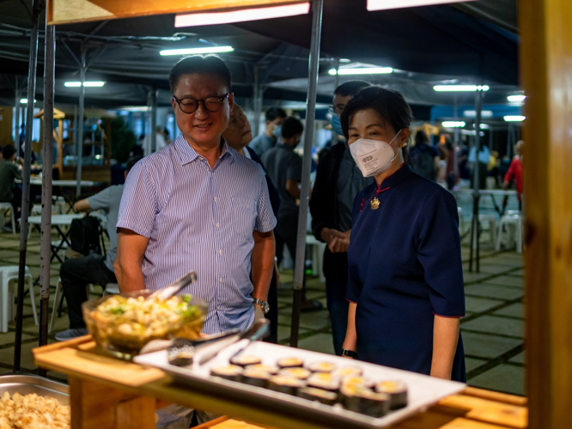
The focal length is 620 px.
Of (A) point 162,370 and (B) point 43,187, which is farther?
(B) point 43,187

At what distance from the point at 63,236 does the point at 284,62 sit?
380cm

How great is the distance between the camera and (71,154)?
17.7 metres

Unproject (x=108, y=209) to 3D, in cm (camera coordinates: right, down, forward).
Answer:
(-148, -4, 513)

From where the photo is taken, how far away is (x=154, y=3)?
67.0 inches

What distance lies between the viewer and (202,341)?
4.13 feet

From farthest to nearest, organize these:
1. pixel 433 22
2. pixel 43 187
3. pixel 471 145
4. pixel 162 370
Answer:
1. pixel 471 145
2. pixel 433 22
3. pixel 43 187
4. pixel 162 370

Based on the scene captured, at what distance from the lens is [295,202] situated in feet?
21.7

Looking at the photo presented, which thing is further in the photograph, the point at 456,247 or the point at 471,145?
the point at 471,145

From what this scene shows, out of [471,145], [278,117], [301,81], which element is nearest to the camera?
[278,117]

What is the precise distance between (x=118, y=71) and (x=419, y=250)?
24.1ft

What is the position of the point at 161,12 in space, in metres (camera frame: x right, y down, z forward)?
(-0.35, -0.57, 1.72)

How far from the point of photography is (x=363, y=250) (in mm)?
2037

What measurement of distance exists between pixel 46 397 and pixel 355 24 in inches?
122

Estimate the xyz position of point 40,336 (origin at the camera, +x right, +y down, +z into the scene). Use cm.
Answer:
(-126, 63, 317)

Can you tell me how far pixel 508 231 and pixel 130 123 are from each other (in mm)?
21290

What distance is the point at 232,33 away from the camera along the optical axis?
252 inches

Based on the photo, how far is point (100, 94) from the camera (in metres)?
11.6

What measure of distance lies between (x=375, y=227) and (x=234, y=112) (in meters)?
1.42

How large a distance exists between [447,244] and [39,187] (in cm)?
1324

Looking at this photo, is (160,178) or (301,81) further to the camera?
(301,81)

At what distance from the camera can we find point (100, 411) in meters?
1.43

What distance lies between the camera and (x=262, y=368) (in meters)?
1.18
